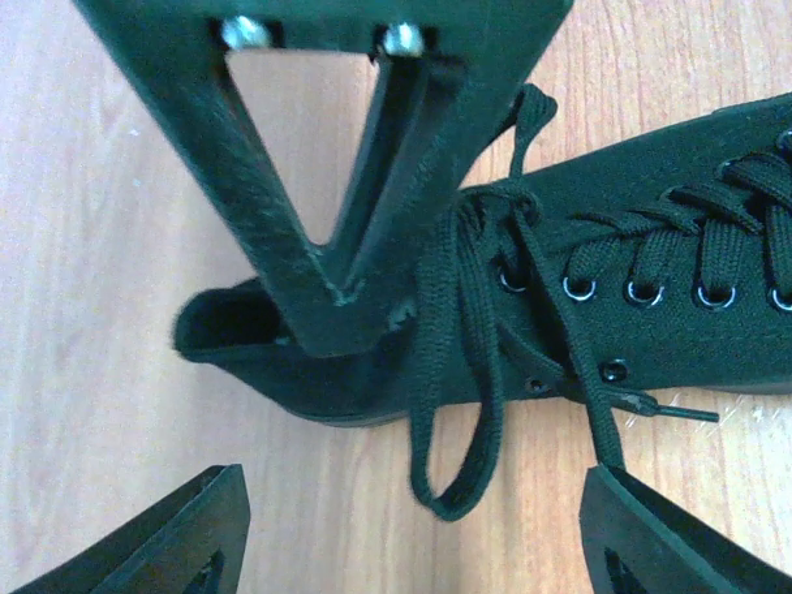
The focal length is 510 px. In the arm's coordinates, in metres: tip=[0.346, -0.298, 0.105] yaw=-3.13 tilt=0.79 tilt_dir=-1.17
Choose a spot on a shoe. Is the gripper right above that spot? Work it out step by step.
Shoe: at (661, 259)
Spot straight below the gripper: (509, 484)
Gap right in the image ~ 0.052 m
Gap up in the image ~ 0.055 m
Image right, in the arm's axes = (cos(yaw), sin(yaw)) = (cos(-3.13), sin(-3.13)) = (-1.000, -0.012)
Image up, in the arm's axes = (-sin(yaw), cos(yaw)) = (0.012, -1.000)
Move = gap right * image right + gap up * image up = 0.052 * (-1.000, -0.012) + 0.055 * (0.012, -1.000) = (-0.051, -0.056) m
Goal = tip + move = (0.346, -0.298) + (-0.051, -0.056) = (0.295, -0.354) m
Length of the move = sqrt((-0.051)**2 + (-0.056)**2) = 0.076 m
Lined up (within 0.02 m)? 0.076 >= 0.02, so no
